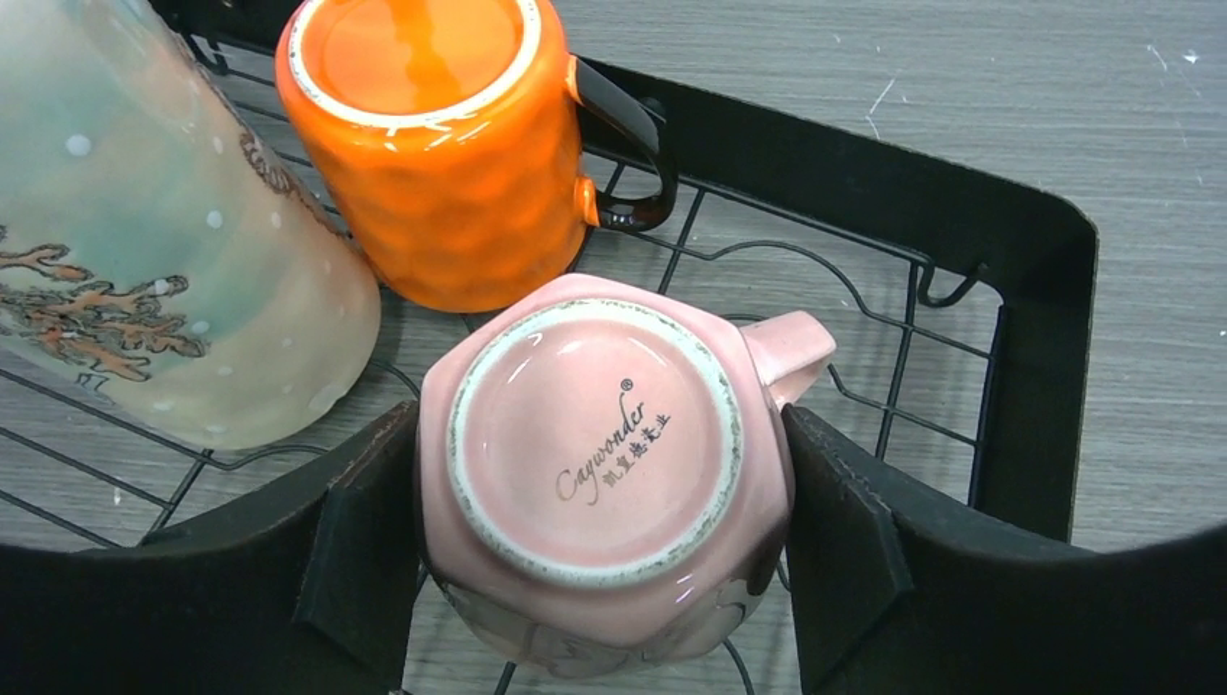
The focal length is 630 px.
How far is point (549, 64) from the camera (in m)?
0.171
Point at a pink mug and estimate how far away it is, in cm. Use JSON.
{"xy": [606, 466], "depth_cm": 10.4}
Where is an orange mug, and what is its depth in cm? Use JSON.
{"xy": [431, 87], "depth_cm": 16.5}
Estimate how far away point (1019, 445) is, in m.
0.195
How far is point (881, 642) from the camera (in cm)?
8.8
